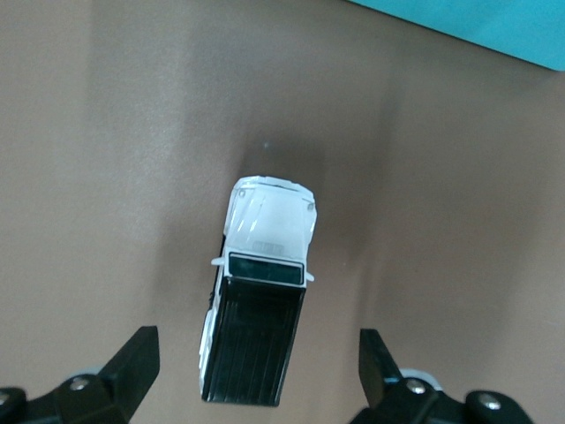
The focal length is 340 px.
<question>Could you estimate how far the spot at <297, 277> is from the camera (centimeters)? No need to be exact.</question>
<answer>18 centimeters</answer>
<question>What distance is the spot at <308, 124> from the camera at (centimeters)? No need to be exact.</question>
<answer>21 centimeters</answer>
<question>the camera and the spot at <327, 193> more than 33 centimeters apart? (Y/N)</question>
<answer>N</answer>
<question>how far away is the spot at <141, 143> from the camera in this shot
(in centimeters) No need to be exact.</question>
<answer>20 centimeters</answer>
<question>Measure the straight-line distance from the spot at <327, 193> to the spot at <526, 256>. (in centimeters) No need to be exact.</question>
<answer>16 centimeters</answer>
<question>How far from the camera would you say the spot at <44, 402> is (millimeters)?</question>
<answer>105 millimeters</answer>
